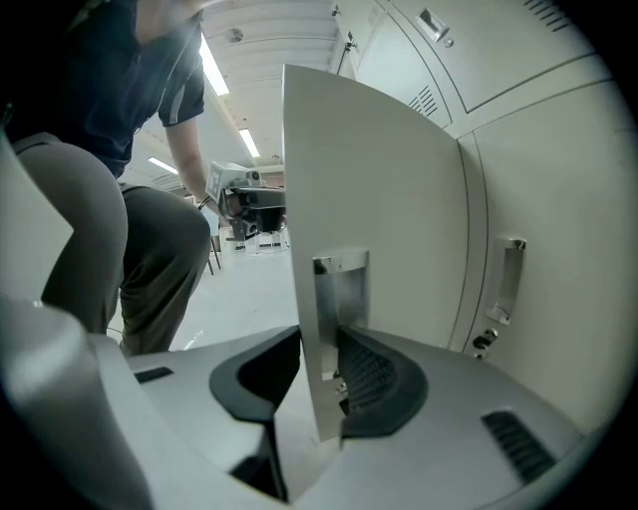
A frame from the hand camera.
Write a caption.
A gripper holds the edge of an open locker door while a person crouches nearby.

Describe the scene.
A wide-angle view shows a grey gripper with black fingers around the edge of an open, pale metal locker door. More lockers line the right side, and a person in a dark shirt and grey trousers crouches on the left. Behind them is a bright room with a pale floor and ceiling lights.

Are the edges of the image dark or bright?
Mostly dark, especially the corners

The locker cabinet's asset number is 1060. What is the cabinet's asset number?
1060

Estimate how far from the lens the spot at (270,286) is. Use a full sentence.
In camera coordinates, the spot at (270,286) has a depth of 103.7 centimeters.

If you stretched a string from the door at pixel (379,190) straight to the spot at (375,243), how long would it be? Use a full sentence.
The estimated distance from the spot at (375,243) to the door at pixel (379,190) is 3.7 centimeters.

